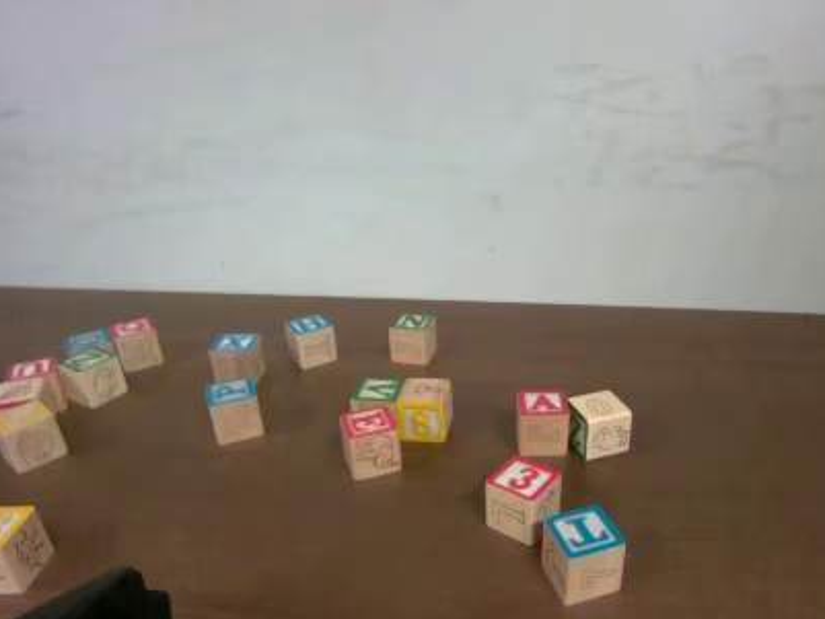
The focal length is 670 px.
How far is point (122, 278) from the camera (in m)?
0.68
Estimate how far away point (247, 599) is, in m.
0.32
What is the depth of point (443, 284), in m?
0.64
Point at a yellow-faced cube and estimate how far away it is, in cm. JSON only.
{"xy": [1, 550], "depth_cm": 31.3}
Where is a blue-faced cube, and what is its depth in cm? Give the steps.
Pixel: (581, 533)
Endpoints: (571, 510), (595, 597)
Size in the image = √((595 − 571)² + (597 − 510)²) = 90 px
Actual size ≈ 4.2 cm
Distance = focal length × actual size / size in the image = 670 × 4.2 / 90 = 31.3 cm
